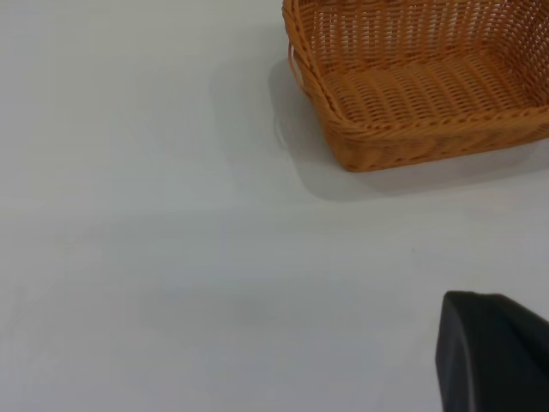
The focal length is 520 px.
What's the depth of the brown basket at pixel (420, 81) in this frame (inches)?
21.8 in
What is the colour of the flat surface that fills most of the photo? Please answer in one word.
White
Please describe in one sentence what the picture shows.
The picture shows a brown woven basket, partly out of view at the upper right, on a plain pale surface, with a dark object at the lower right corner.
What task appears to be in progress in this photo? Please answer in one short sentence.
No specific task is evident, as no object is visibly being handled.
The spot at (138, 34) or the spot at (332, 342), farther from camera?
The spot at (138, 34)
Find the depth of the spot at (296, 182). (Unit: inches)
17.9 in
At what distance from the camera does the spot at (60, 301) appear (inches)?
15.8 in
